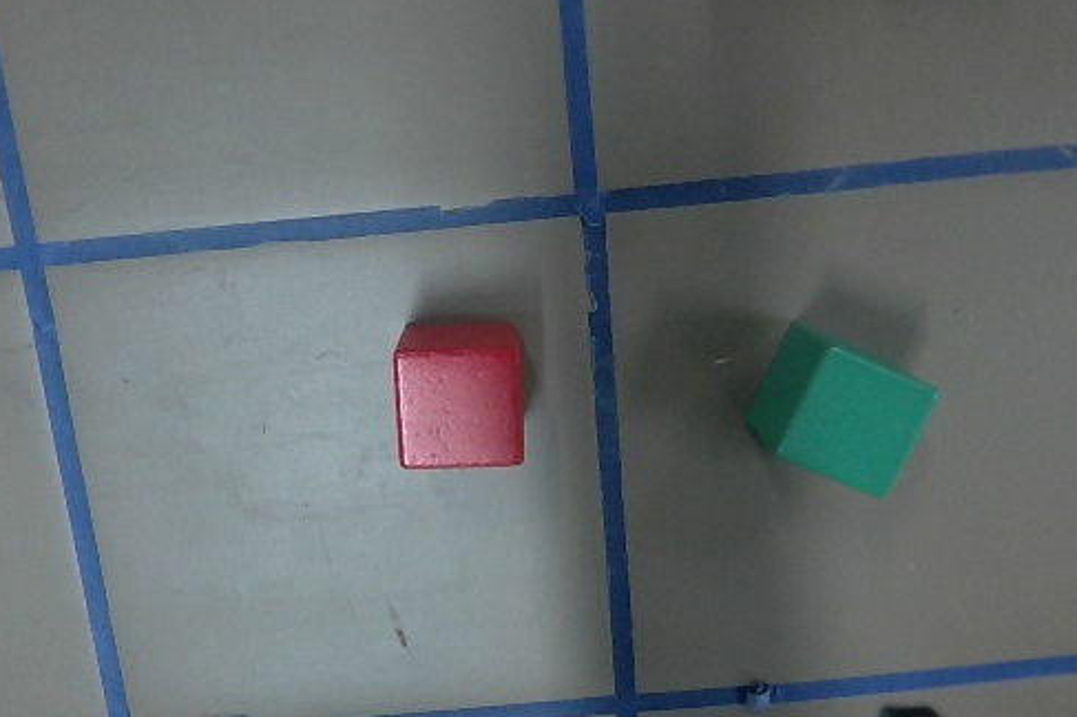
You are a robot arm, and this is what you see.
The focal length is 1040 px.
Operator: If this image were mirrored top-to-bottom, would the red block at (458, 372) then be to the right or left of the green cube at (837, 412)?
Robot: left
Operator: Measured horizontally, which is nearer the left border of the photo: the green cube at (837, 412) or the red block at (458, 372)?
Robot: the red block
